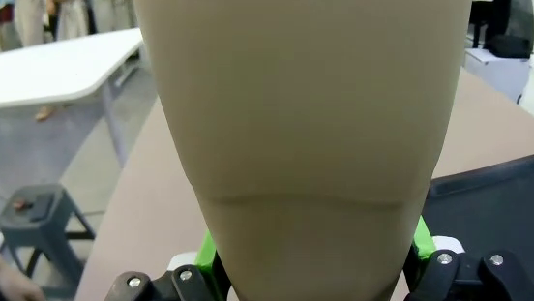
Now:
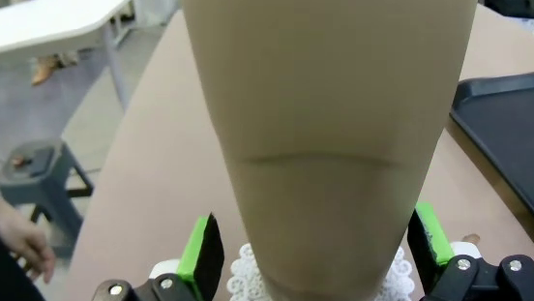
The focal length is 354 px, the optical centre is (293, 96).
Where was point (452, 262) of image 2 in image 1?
on the gripper
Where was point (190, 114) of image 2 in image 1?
[164, 211]
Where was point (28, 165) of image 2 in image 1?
[29, 209]
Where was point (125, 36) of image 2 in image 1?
[129, 75]
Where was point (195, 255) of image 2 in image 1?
on the gripper
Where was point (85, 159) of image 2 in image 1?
[86, 201]
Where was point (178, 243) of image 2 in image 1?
out of view
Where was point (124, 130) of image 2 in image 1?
[106, 223]
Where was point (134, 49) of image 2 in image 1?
[138, 90]
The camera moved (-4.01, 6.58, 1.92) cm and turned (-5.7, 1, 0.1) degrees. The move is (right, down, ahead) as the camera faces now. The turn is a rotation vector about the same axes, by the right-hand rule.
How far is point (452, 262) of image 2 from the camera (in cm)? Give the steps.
In image 1: it moves with the camera, so can't triangulate
Estimated depth ≈ 8.9 cm
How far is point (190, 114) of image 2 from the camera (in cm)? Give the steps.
In image 1: (164, 211)
Lens distortion: too large to triangulate
Estimated depth ≈ 31.1 cm
